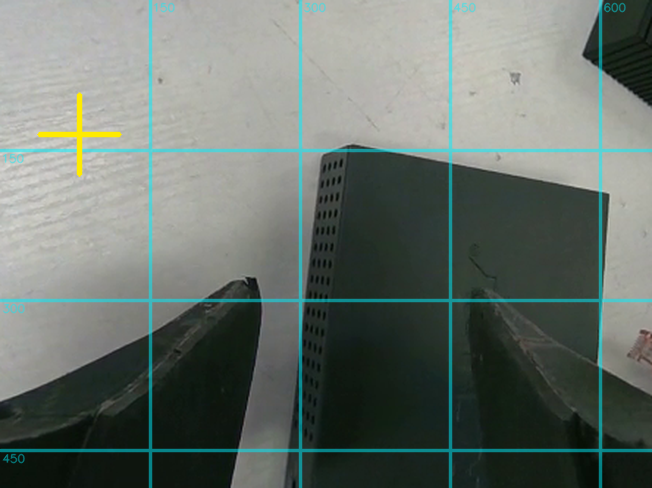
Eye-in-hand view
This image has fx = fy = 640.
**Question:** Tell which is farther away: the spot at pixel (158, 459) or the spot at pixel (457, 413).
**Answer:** The spot at pixel (457, 413)

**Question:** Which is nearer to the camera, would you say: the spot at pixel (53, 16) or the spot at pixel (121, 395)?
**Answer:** The spot at pixel (121, 395)

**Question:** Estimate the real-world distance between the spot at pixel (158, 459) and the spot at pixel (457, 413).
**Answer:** About 124 mm

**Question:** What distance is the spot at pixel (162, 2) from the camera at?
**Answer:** About 190 mm

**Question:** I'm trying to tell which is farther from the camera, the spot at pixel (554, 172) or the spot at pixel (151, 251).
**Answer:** The spot at pixel (554, 172)

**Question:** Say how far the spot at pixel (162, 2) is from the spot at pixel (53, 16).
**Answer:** About 30 mm

